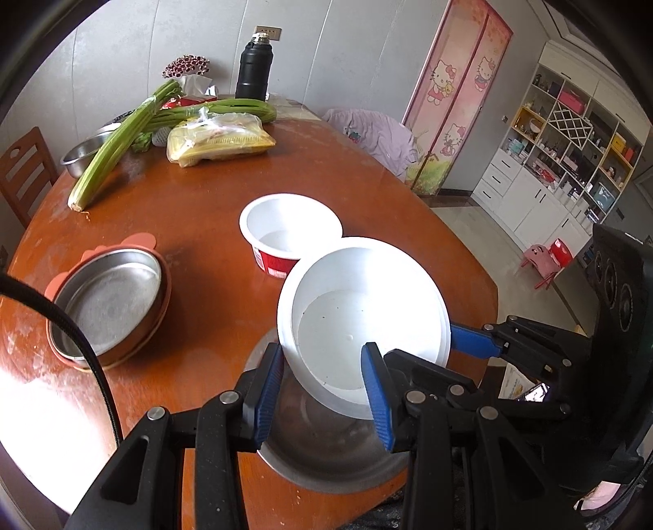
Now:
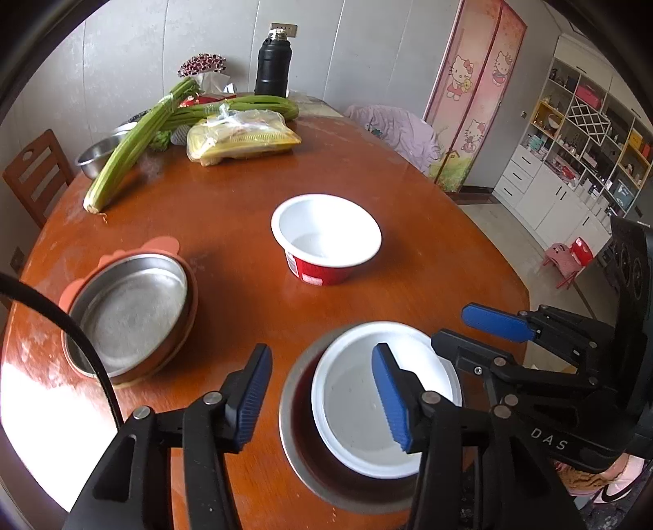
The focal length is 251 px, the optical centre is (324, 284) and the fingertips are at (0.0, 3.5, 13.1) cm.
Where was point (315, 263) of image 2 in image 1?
[278, 256]
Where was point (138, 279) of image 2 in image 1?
[118, 272]
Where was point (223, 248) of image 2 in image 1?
[197, 244]
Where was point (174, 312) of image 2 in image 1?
[149, 302]
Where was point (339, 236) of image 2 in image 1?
[304, 233]
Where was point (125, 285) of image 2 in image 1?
[106, 279]
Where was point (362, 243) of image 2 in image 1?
[325, 239]
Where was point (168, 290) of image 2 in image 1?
[144, 283]
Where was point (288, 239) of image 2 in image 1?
[255, 235]
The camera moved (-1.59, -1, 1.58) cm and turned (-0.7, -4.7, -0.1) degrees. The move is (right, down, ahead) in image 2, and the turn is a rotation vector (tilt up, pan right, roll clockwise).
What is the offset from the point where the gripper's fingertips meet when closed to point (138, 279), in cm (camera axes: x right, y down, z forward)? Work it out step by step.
Same point in image 1: (118, 272)
Lens distortion: too large to triangulate
Depth by eye ≈ 20.5 cm
Right of the camera ≈ -19.0 cm
Down from the camera ≈ -0.6 cm
Offset = (right, down, depth) − fingertips = (-19.0, -0.6, 20.5) − (0.0, 3.5, 13.1) = (-19.0, -4.1, 7.4) cm
Would the fingertips close on that exact spot? no
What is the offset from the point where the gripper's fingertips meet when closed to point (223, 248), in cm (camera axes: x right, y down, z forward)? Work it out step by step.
Same point in image 1: (197, 244)
Lens distortion: too large to triangulate
Depth by eye ≈ 27.4 cm
Right of the camera ≈ -11.7 cm
Down from the camera ≈ -4.3 cm
Offset = (right, down, depth) − fingertips = (-11.7, -4.3, 27.4) − (0.0, 3.5, 13.1) = (-11.7, -7.8, 14.3) cm
Would the fingertips close on that exact spot? no
